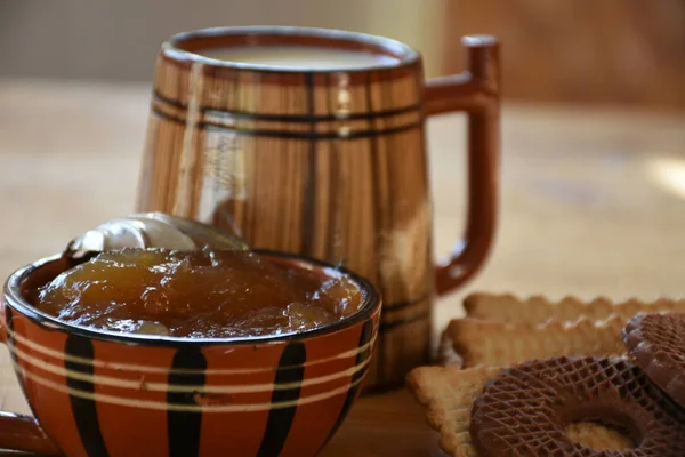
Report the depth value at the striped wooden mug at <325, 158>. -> About 50.8 centimeters.
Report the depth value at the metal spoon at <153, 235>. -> About 46.5 centimeters.
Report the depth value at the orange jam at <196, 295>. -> About 43.9 centimeters.
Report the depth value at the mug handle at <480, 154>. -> About 58.7 centimeters.
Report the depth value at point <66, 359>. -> About 41.7 centimeters.
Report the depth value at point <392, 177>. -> About 52.1 centimeters.
